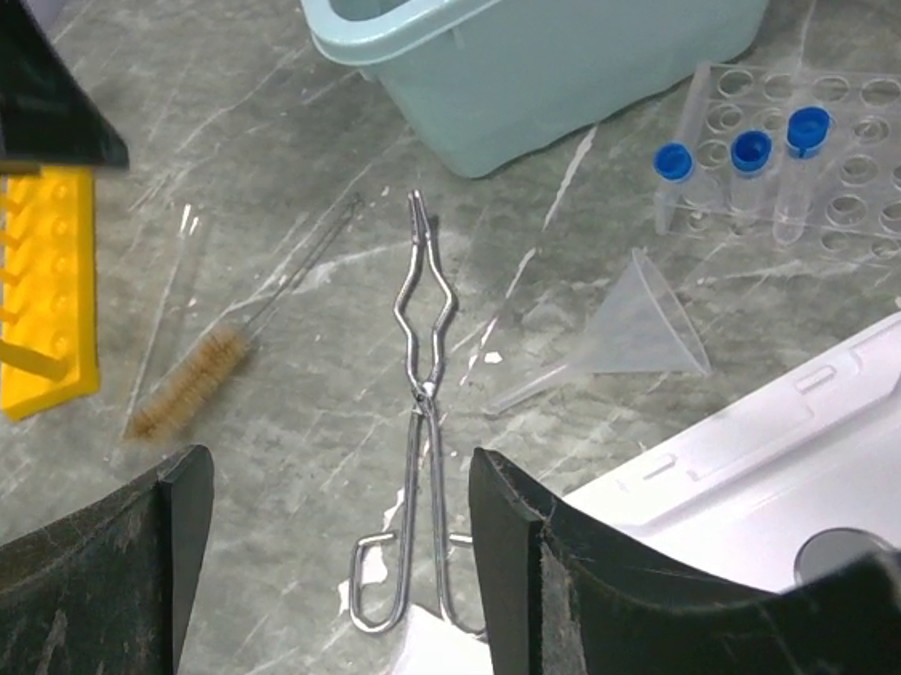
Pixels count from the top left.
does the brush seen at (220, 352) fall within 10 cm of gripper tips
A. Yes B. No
B. No
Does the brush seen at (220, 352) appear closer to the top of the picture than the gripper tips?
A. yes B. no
A. yes
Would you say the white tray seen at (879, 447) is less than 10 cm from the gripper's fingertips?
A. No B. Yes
A. No
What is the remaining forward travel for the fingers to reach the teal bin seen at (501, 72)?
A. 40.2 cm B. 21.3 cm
B. 21.3 cm
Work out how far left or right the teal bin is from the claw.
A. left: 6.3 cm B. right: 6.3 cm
B. right: 6.3 cm
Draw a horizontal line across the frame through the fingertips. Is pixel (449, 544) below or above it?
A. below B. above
A. below
